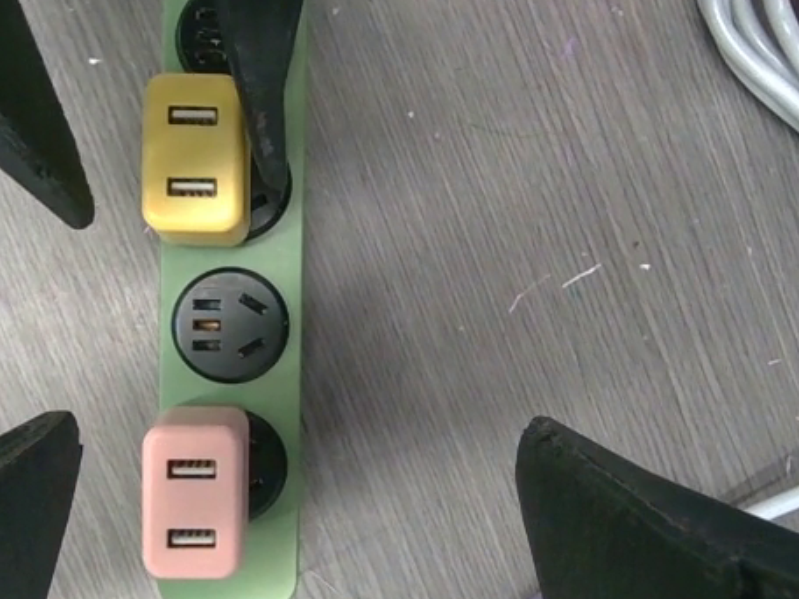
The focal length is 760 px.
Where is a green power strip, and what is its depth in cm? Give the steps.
Position in the image: (256, 589)
Edges: (162, 319), (300, 319)
Apparent size = 300 − 162 = 138 px
True size ≈ 4.4 cm
Distance = focal length × true size / apparent size = 760 × 4.4 / 138 = 24.2 cm
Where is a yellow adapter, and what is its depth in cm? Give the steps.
Position in the image: (193, 155)
Edges: (142, 160), (247, 160)
Apparent size = 247 − 142 = 105 px
True size ≈ 2.6 cm
Distance = focal length × true size / apparent size = 760 × 2.6 / 105 = 18.8 cm
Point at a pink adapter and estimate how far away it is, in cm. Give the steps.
Position in the image: (193, 449)
Edges: (142, 493), (247, 493)
Apparent size = 247 − 142 = 105 px
True size ≈ 2.7 cm
Distance = focal length × true size / apparent size = 760 × 2.7 / 105 = 19.5 cm
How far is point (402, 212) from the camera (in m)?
0.271
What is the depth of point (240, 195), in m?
0.192
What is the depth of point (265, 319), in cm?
23.4
